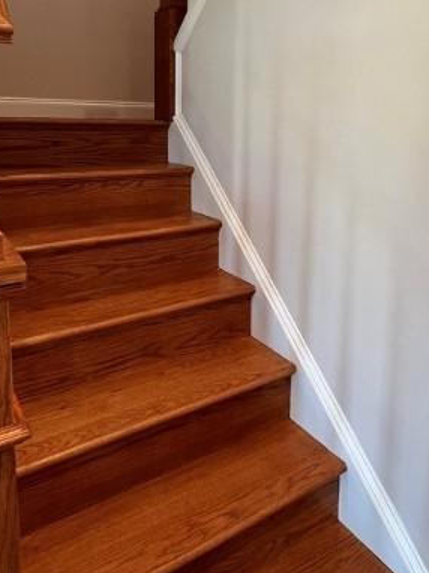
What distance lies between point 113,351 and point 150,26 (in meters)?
2.26

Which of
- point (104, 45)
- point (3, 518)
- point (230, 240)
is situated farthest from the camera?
point (104, 45)

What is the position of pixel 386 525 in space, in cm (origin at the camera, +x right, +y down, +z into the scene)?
(46, 60, 150)

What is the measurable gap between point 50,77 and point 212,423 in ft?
6.92

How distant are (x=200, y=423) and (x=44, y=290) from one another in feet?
2.02

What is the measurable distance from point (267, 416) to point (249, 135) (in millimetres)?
933

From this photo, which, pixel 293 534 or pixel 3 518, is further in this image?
pixel 293 534

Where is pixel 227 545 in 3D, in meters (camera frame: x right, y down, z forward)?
(0.03, 0.61, 1.41)

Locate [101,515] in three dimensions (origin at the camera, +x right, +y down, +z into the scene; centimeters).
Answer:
(-28, 54, 140)

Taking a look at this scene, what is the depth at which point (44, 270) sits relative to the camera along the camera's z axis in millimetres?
1586

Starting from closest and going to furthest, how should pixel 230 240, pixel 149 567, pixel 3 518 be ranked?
pixel 3 518
pixel 149 567
pixel 230 240

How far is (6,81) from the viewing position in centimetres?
256

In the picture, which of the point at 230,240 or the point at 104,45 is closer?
the point at 230,240

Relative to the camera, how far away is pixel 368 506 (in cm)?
155

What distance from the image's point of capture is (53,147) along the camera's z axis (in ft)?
6.34

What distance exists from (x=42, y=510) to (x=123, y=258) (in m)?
0.73

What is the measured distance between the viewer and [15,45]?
2499mm

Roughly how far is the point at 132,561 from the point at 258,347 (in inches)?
29.1

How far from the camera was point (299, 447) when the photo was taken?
5.43 feet

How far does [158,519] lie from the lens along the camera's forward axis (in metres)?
1.40

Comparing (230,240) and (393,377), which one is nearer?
(393,377)

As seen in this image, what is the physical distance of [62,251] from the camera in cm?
159

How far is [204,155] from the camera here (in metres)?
2.01
